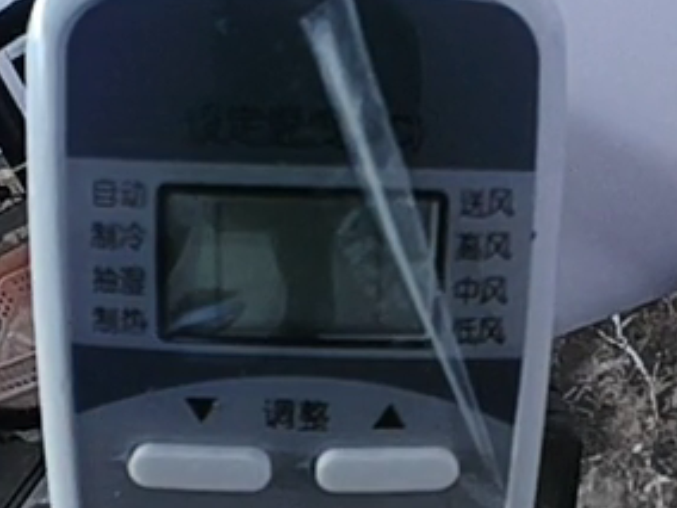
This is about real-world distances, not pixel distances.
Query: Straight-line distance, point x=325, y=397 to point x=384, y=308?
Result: 1.2 centimeters
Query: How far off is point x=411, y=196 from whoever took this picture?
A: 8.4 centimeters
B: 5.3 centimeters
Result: A: 8.4 centimeters
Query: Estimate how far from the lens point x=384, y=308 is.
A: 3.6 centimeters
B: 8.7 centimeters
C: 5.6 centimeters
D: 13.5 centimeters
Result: B: 8.7 centimeters
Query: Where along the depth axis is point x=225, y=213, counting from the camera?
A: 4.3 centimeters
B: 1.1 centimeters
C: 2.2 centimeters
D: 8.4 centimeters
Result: D: 8.4 centimeters
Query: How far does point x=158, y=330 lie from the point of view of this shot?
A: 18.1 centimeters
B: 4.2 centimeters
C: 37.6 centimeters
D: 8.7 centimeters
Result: D: 8.7 centimeters
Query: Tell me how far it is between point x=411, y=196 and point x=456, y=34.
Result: 1.7 centimeters
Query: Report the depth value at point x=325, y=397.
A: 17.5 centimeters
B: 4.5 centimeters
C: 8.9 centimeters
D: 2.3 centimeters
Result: C: 8.9 centimeters
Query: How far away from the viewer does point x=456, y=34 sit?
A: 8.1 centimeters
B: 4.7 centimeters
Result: A: 8.1 centimeters
